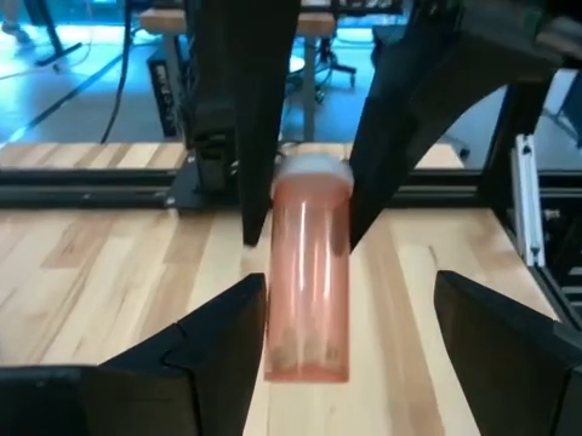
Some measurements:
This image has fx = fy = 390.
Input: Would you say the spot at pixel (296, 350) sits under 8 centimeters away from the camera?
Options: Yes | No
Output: No
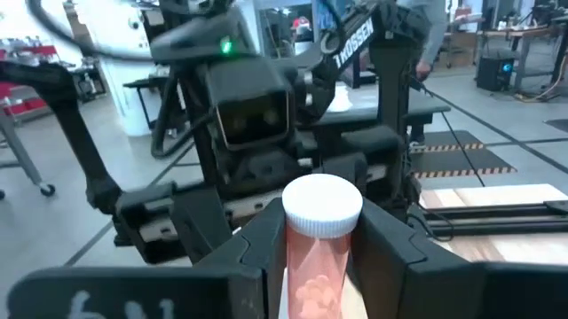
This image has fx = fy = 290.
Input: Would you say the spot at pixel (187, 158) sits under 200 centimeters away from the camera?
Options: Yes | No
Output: No
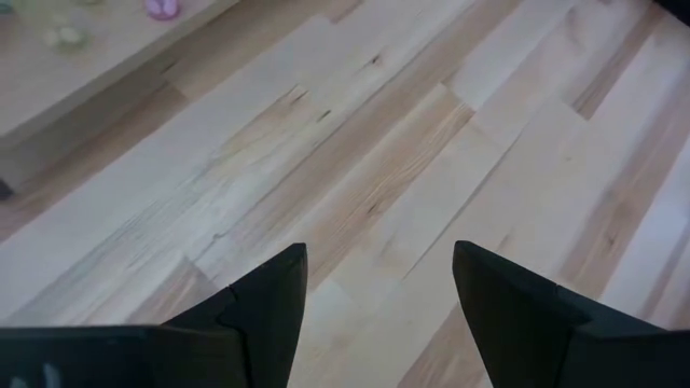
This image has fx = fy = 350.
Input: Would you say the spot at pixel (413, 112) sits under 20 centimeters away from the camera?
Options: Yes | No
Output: No
